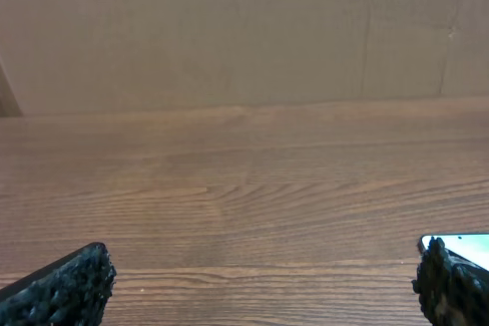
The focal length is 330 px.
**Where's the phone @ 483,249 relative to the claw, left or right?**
right

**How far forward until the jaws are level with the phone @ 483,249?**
~0.149m

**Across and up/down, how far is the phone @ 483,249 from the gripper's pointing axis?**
right 0.191m and down 0.137m

